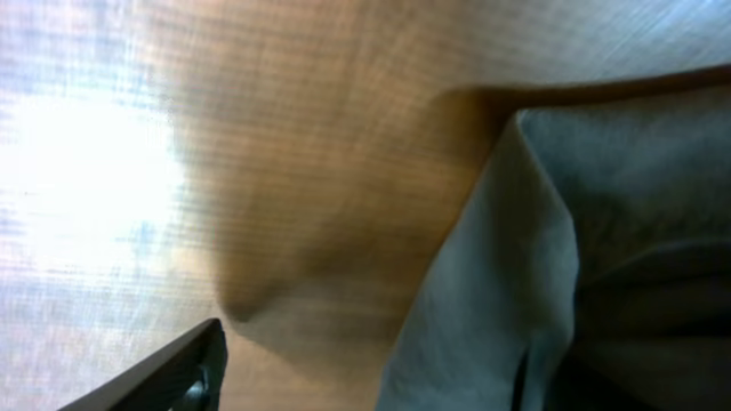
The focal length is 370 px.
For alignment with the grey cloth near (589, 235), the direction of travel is right.
